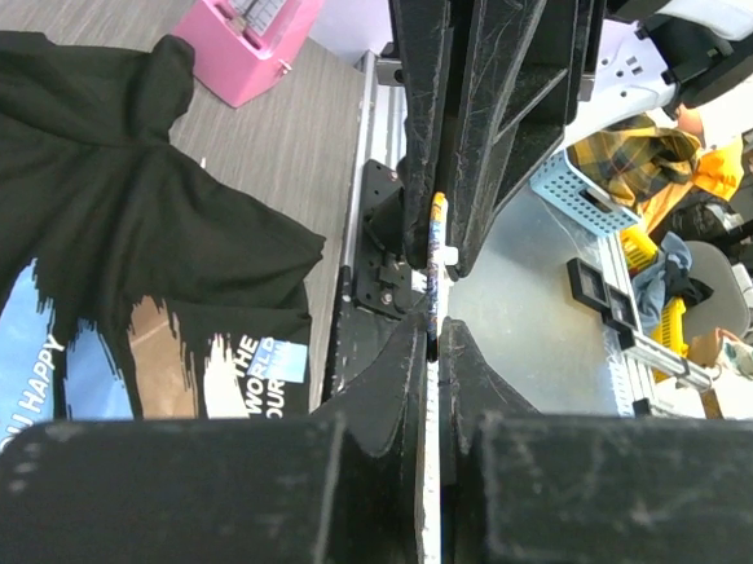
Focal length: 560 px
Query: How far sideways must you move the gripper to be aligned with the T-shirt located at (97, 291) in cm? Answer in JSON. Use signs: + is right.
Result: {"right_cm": -23.1}
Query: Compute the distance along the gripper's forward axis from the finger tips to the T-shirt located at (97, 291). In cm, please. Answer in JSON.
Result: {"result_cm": 14.5}
